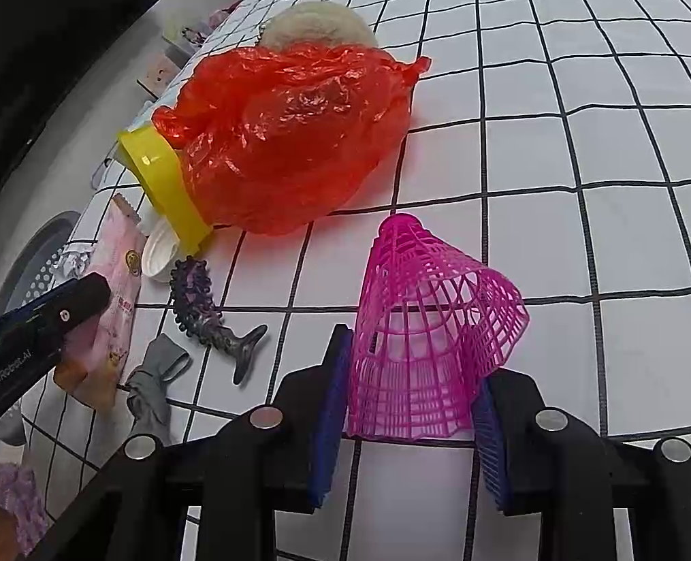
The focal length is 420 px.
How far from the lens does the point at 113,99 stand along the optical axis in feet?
3.589

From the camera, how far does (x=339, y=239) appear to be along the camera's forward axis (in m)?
0.176

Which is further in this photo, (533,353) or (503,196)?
(503,196)

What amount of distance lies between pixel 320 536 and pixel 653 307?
0.429 feet

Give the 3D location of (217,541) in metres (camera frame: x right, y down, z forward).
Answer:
(-0.021, 0.040, 0.053)

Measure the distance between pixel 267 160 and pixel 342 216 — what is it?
0.161 feet

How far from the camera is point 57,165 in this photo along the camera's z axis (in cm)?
94.2

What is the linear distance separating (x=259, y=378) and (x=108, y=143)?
49.72 inches

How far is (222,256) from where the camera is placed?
0.664 feet

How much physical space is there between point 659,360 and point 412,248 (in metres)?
0.086

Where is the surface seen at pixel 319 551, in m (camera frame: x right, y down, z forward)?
(-0.012, 0.089, 0.116)

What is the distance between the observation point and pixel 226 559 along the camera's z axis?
4.9 centimetres

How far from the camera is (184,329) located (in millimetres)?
176

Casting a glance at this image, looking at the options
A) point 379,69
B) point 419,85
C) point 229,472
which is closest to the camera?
point 229,472

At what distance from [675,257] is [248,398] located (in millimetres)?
165

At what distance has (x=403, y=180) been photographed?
17.7 cm

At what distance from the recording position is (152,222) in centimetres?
25.1

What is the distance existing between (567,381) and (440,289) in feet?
0.161

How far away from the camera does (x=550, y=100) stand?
0.545 ft

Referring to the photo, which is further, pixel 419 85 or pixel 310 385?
pixel 419 85

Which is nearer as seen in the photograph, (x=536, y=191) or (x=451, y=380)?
(x=451, y=380)

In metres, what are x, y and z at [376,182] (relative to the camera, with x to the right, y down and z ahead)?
(0.013, -0.044, 0.184)

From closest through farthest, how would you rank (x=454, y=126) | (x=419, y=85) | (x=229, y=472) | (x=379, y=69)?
(x=229, y=472) < (x=379, y=69) < (x=454, y=126) < (x=419, y=85)
